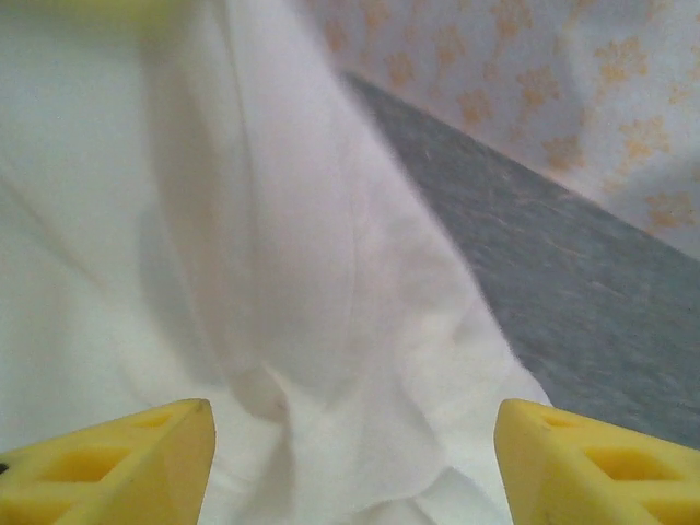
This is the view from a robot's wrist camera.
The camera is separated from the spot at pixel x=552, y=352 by 38.3 centimetres.
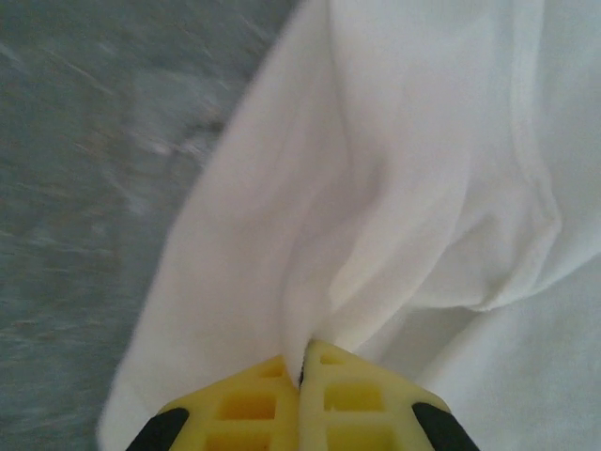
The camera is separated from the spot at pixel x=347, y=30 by 10.7 centimetres.
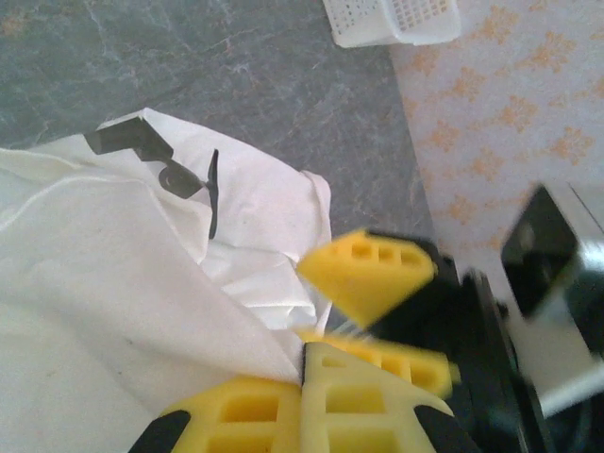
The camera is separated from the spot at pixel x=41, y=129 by 27.2 centimetres.
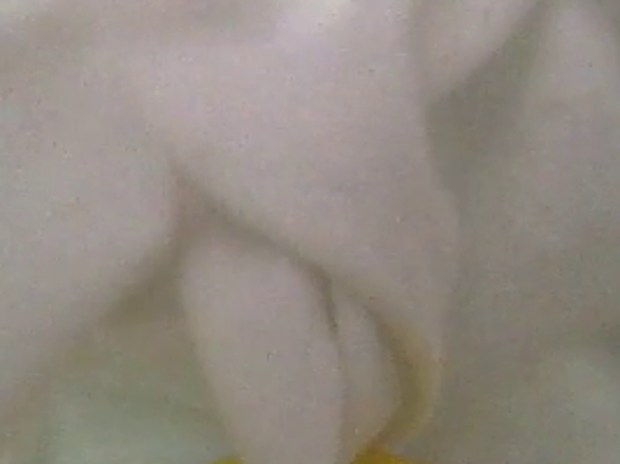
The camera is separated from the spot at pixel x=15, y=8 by 13.4 centimetres.
